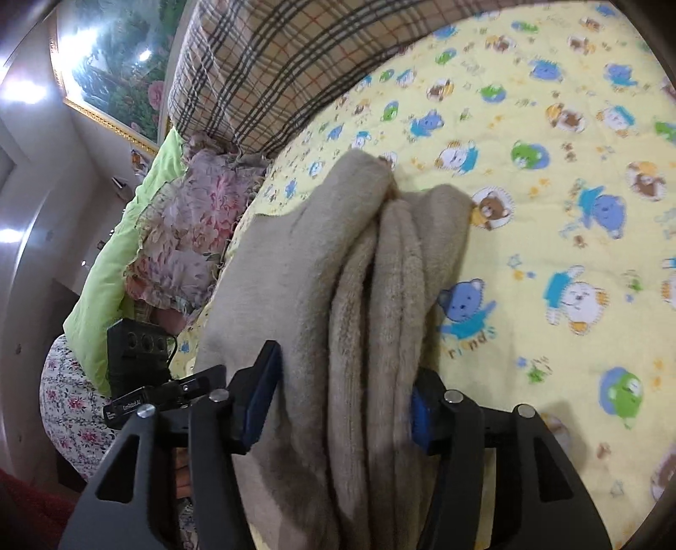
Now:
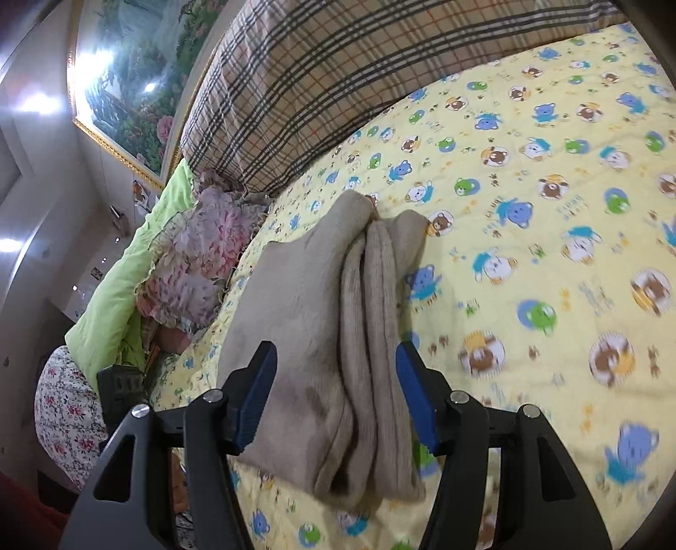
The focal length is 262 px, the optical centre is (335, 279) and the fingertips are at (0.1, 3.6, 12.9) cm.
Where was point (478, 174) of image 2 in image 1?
[545, 140]
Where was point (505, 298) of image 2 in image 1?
[588, 360]
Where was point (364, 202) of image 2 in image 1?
[377, 168]
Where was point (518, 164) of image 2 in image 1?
[599, 136]
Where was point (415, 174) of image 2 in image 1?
[450, 130]
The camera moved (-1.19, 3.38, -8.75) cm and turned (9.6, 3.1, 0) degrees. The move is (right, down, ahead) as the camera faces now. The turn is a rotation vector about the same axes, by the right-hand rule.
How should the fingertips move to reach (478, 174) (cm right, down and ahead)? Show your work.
In image 1: (545, 140)
Lens distortion: too large to triangulate
Depth by eye ≈ 21.9 cm
Right of the camera ≈ 14.3 cm
Down from the camera ≈ -10.4 cm
From the fingertips = (right, down, depth) - fingertips = (14.3, -10.4, 21.9) - (0.1, 3.6, 12.9) = (14.2, -14.0, 9.0) cm
Is that point where the fingertips would close? no
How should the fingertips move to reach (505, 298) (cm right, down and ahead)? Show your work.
In image 1: (588, 360)
Lens distortion: too large to triangulate
Depth by eye ≈ 15.6 cm
Right of the camera ≈ 12.0 cm
Down from the camera ≈ 1.3 cm
From the fingertips = (right, down, depth) - fingertips = (12.0, 1.3, 15.6) - (0.1, 3.6, 12.9) = (11.9, -2.3, 2.7) cm
Is that point where the fingertips would close? no
